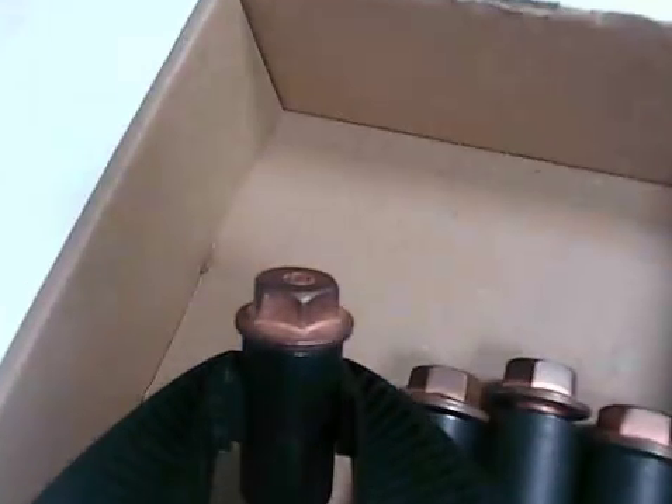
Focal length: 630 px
farther from camera: pixel (273, 28) than the cardboard box near (114, 298)?
Yes.
Check which of pixel (304, 480) and pixel (518, 166) is farther from the camera.
Pixel (518, 166).
Camera-to-pixel (506, 240) range? Round it.
~17 centimeters.
What is the distance between the camera and pixel (59, 98)? Round it.
~23 centimeters.
Tell me the distance from the viewpoint to pixel (593, 249). Round it.
~17 centimeters.
Check whether the distance from the camera to pixel (405, 427) is below 5 centimeters.
No.
